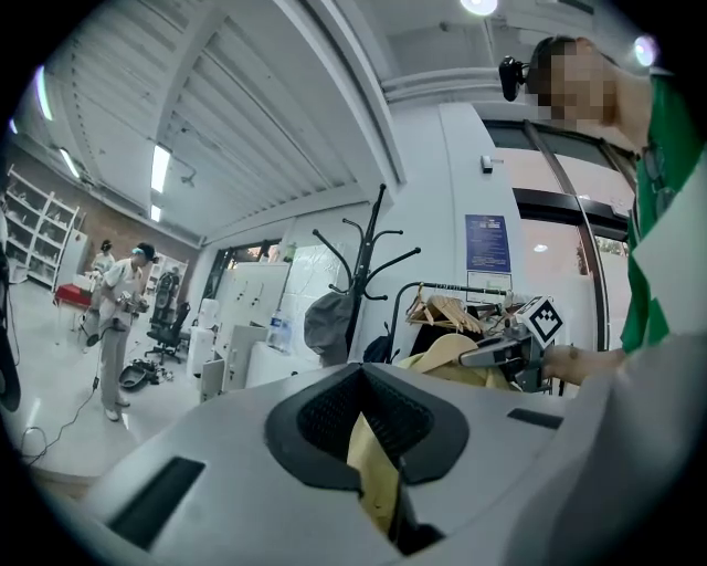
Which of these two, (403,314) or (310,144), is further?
(310,144)

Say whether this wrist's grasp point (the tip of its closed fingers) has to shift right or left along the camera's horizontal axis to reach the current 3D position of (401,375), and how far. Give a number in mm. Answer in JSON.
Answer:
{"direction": "right", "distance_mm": 19}

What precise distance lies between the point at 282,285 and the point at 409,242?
99.9 cm

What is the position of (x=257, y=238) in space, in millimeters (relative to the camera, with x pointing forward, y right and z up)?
(2932, -1913, 861)

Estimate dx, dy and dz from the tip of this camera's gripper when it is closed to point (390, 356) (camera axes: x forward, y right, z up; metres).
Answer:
(0.724, 0.175, -0.342)

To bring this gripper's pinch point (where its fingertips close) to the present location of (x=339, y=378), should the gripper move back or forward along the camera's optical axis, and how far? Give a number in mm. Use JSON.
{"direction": "back", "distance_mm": 28}

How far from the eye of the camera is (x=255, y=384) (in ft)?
2.60

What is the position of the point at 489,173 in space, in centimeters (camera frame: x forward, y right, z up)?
(109.1, 119.5, 97.7)

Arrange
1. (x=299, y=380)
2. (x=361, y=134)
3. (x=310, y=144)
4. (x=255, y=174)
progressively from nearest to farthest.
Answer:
(x=299, y=380) → (x=361, y=134) → (x=310, y=144) → (x=255, y=174)

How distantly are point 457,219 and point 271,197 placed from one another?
2356mm

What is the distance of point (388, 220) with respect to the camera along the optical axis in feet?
4.69

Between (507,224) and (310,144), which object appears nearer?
(507,224)

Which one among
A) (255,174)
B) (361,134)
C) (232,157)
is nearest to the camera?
(361,134)

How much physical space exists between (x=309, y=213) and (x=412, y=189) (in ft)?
4.22

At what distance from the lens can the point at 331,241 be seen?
1.66 metres

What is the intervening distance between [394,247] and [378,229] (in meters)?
0.26

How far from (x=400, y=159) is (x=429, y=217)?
0.58 meters

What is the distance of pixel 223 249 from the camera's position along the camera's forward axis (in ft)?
12.37

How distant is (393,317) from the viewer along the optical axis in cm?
90.7

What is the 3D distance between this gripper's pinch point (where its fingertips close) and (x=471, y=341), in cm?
26.0

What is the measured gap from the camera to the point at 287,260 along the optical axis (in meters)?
1.16

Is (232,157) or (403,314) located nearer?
(403,314)

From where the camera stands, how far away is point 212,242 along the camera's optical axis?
3.57 metres

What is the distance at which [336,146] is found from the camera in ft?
3.21

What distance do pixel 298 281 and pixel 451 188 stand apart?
1.46 meters

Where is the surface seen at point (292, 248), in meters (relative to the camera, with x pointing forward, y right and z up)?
(1.186, -0.475, 0.254)

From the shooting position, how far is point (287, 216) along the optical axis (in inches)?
83.00
